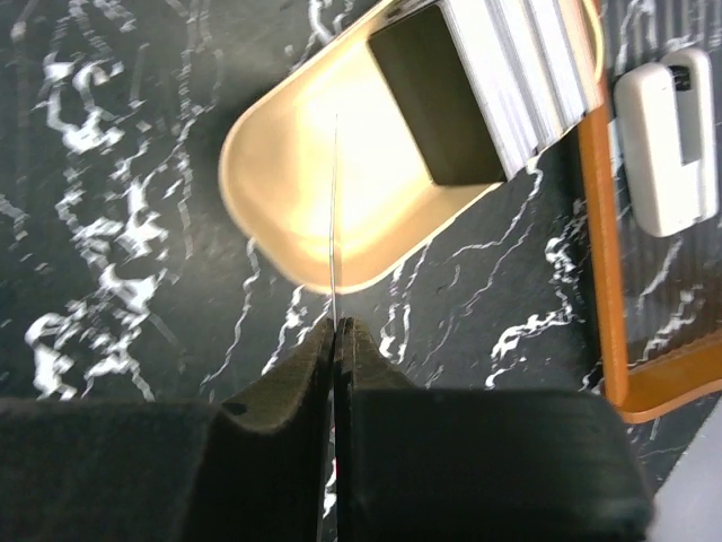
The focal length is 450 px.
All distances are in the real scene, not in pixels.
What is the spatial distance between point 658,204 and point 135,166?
300mm

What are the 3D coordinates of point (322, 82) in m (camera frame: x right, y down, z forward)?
(-0.020, -0.098, 0.226)

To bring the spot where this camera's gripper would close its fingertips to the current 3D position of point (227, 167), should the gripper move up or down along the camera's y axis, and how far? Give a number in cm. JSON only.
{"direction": "up", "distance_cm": 7.0}

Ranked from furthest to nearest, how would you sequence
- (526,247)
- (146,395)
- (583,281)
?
(583,281)
(526,247)
(146,395)

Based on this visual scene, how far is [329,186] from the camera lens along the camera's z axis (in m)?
0.246

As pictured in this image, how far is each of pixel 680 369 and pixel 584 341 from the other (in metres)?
0.080

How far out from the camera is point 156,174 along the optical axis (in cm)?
22.6

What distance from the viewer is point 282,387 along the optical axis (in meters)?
0.085

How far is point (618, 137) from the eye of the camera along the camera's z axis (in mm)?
276

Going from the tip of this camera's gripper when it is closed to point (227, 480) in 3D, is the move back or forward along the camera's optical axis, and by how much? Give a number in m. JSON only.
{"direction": "back", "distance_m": 0.118}

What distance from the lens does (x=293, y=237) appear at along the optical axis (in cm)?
25.0

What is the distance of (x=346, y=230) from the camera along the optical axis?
258mm

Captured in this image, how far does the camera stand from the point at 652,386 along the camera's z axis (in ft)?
1.087

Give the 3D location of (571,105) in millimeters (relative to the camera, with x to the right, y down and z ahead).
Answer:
(98, -79, 205)

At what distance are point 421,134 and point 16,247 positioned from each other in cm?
21.8

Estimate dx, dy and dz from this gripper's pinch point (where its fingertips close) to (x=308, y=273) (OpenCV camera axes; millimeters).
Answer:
(-21, -18, 92)

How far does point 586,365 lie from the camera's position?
0.345 m

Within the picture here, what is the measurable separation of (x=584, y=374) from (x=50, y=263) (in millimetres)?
370

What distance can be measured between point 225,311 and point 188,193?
0.233 feet

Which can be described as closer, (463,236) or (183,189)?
(183,189)

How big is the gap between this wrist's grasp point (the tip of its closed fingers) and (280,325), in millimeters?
132

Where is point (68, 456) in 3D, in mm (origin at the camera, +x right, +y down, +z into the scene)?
(-21, 13, 31)

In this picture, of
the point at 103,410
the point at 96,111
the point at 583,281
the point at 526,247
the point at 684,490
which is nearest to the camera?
the point at 103,410

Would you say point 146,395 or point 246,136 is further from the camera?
point 146,395

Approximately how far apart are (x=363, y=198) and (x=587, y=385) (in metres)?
0.245

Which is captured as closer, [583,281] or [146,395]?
[146,395]

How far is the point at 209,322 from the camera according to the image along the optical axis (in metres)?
0.262
